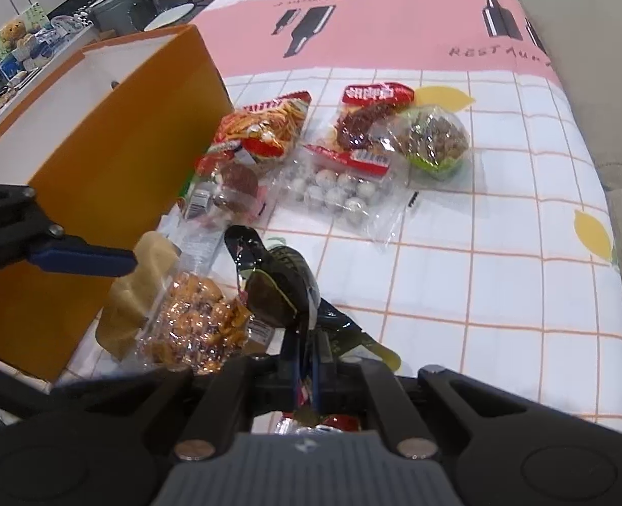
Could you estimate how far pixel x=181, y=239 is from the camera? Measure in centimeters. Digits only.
28.8

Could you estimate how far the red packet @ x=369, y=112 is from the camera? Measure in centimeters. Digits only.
30.3

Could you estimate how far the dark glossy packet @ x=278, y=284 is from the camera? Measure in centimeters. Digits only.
13.7

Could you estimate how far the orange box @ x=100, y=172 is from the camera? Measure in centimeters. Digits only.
23.8

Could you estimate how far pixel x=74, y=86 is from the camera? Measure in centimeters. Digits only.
36.3

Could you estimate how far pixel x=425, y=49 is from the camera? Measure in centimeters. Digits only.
37.2

